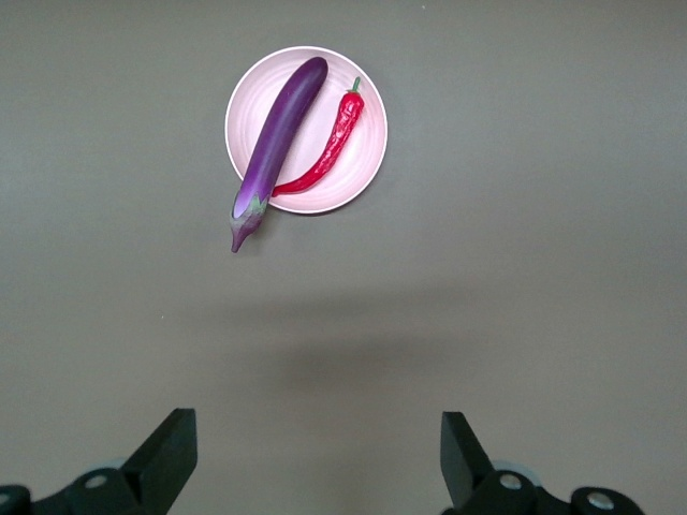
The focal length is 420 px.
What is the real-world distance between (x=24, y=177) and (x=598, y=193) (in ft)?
2.439

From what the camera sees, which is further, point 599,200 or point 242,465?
point 242,465

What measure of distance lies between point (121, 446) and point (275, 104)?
1.679 ft

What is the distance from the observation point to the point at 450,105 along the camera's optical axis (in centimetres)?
52.3

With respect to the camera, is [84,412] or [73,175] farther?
[84,412]

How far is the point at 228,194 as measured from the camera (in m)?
0.537

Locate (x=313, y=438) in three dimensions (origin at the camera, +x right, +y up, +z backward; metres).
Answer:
(-0.046, -0.246, -0.578)

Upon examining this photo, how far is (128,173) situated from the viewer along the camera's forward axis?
0.533 metres

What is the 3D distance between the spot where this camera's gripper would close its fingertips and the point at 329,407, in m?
0.431

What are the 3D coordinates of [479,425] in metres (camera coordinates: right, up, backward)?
(0.183, -0.226, -0.573)

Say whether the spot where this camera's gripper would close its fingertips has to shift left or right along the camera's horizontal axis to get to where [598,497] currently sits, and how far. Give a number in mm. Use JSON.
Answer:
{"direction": "right", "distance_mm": 69}

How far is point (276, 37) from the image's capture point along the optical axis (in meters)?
0.513

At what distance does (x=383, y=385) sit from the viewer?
1.863 feet

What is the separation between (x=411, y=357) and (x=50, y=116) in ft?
1.843

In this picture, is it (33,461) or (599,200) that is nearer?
(599,200)

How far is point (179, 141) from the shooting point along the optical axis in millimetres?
529

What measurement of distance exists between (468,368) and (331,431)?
20.9cm

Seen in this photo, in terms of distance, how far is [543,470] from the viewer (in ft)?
1.903

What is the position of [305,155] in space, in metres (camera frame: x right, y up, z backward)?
(-0.053, 0.136, -0.528)

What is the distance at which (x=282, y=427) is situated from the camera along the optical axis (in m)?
0.577

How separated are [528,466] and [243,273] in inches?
18.82

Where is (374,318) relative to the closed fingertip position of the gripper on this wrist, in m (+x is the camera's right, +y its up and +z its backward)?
(0.047, -0.012, -0.392)

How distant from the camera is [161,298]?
1.817 feet

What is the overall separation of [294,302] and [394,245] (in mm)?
152

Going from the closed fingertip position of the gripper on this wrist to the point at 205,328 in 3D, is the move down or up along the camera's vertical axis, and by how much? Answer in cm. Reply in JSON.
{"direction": "down", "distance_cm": 2.8}
